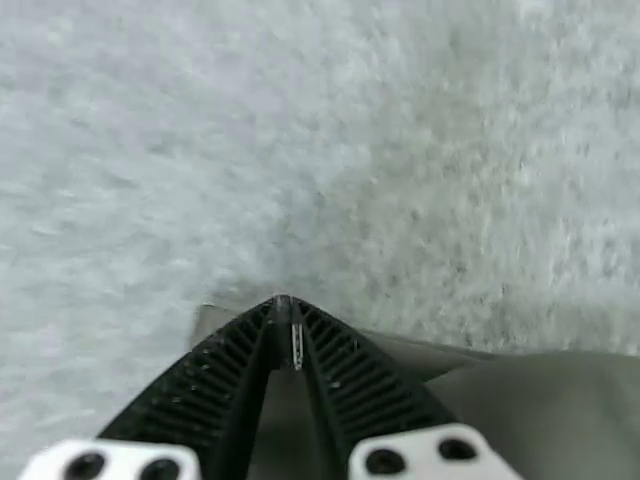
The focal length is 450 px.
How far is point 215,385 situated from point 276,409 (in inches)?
1.93

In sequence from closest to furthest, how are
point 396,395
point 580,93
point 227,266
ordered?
point 396,395, point 227,266, point 580,93

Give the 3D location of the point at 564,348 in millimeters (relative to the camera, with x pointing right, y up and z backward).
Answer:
(92, -41, -164)

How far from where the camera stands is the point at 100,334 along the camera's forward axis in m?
0.142

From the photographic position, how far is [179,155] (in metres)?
0.150

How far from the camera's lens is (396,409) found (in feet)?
0.279

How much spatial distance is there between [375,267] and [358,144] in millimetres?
43

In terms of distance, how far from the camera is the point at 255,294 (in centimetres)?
15.0

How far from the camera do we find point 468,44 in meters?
0.167

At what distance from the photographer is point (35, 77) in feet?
0.478

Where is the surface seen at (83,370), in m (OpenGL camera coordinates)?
(-0.069, -0.042, -0.141)

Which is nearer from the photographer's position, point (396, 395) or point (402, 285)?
point (396, 395)

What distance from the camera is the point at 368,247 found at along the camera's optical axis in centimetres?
15.7

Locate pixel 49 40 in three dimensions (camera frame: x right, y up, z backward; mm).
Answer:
(-83, 63, -147)

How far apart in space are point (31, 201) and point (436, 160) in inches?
5.30

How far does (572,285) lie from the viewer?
16.7 cm

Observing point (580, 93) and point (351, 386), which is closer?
point (351, 386)

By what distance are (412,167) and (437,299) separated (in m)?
0.047

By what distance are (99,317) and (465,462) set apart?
0.114 metres

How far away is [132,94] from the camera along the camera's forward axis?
0.491 ft

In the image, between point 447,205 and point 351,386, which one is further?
point 447,205

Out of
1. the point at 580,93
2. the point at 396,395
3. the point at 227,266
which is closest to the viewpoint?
the point at 396,395

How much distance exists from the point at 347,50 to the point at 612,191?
113mm
